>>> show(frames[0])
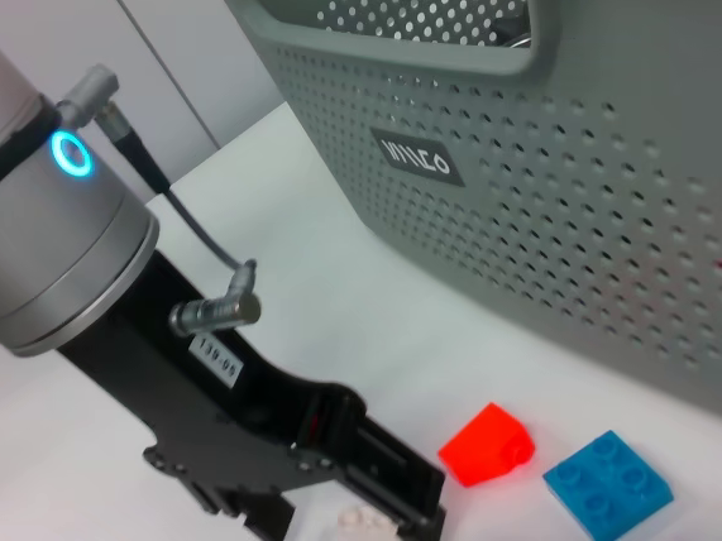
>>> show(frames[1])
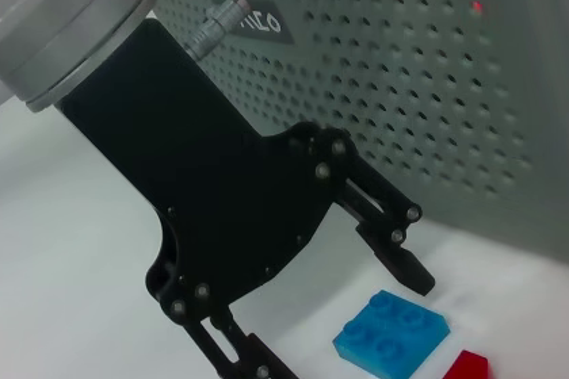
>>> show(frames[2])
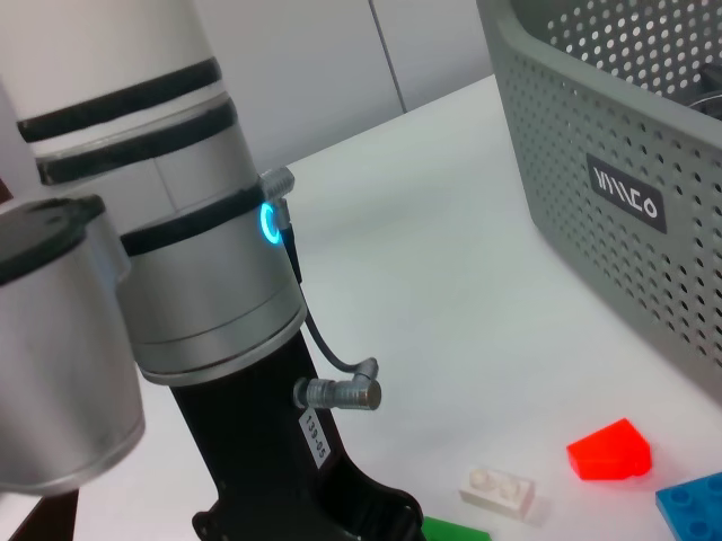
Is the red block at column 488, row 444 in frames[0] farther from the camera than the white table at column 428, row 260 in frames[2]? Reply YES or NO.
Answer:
NO
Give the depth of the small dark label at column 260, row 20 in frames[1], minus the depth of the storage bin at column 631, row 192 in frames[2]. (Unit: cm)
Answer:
5.2
